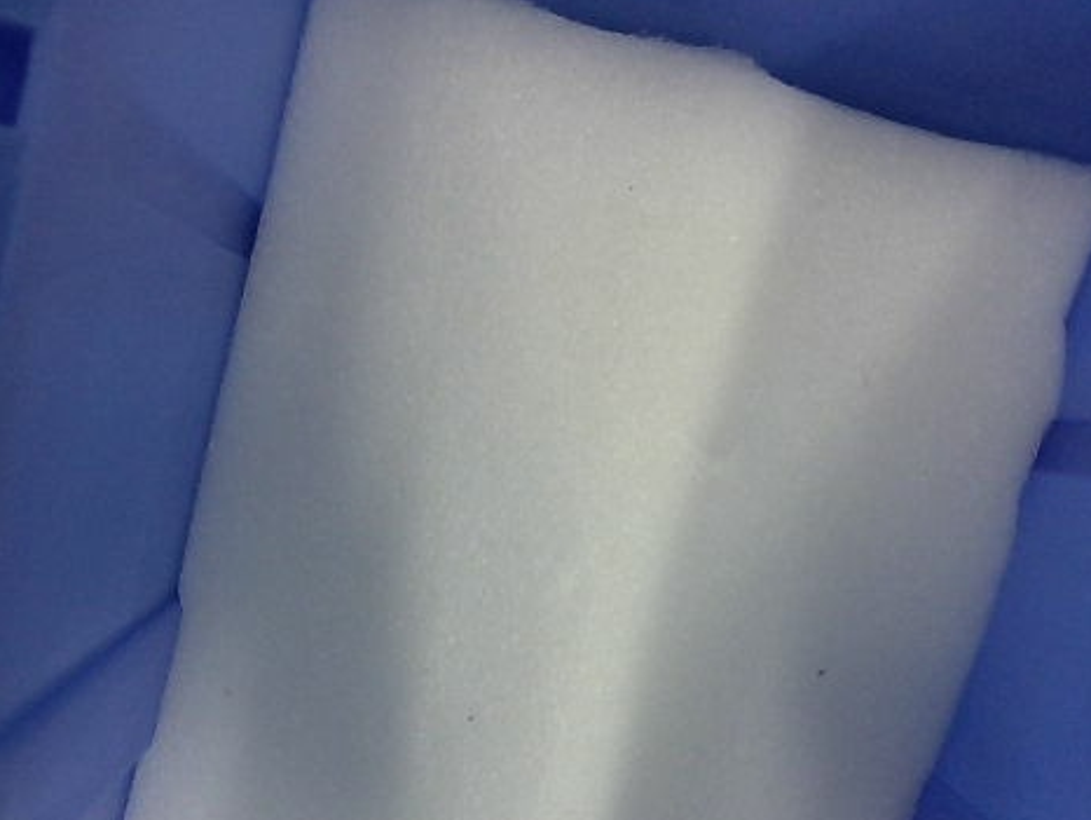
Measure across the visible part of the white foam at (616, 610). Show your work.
Actual size: about 17.1 cm
Edge pixels: (197, 512), (956, 690)
Size in the image = sqrt((956 - 197)^2 + (690 - 512)^2) = 780 px
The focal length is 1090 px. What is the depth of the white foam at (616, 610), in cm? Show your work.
Distance = focal length * actual size / size in the image = 1090 * 17.1 / 780 = 23.9 cm
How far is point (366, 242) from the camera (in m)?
0.220
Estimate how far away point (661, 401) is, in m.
0.230
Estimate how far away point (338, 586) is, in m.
0.231
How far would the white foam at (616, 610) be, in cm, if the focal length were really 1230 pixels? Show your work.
Distance = focal length * actual size / size in the image = 1230 * 17.1 / 780 = 27.0 cm
